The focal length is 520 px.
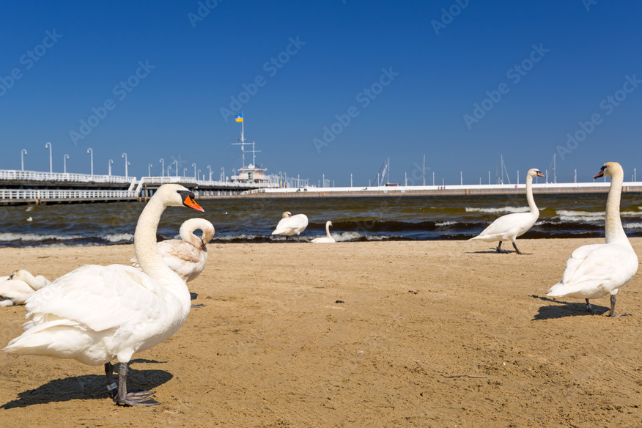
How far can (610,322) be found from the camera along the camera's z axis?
17.5 feet

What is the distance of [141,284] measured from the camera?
3428 mm

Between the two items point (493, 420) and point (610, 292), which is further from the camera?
point (610, 292)

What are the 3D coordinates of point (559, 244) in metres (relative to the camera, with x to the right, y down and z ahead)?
(5.89, 0.76, 13.01)

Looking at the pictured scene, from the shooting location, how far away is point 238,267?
9.68 m

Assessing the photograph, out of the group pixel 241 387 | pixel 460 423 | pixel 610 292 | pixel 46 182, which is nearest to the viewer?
pixel 460 423

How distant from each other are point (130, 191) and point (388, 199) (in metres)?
36.6

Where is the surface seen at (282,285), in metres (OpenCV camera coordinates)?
(-0.57, 1.05, 7.60)

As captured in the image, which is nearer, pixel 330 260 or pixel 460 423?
pixel 460 423

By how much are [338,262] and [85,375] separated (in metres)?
6.49

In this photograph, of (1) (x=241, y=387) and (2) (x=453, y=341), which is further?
(2) (x=453, y=341)

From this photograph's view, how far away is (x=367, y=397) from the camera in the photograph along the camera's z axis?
345 centimetres

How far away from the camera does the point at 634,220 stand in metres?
22.4

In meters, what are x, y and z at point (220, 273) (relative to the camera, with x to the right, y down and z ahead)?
(-1.75, 1.04, 8.96)

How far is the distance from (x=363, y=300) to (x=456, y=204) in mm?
42056

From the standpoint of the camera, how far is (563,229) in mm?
18962

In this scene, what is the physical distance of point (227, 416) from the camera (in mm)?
3158

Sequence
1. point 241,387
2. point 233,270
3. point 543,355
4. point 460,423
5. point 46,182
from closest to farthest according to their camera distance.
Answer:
point 460,423, point 241,387, point 543,355, point 233,270, point 46,182

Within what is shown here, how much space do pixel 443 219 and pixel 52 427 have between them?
2230cm

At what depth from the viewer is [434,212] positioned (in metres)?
30.2

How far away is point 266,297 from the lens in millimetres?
6750

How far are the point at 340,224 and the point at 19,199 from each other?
132ft

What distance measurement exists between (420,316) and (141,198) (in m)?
71.1
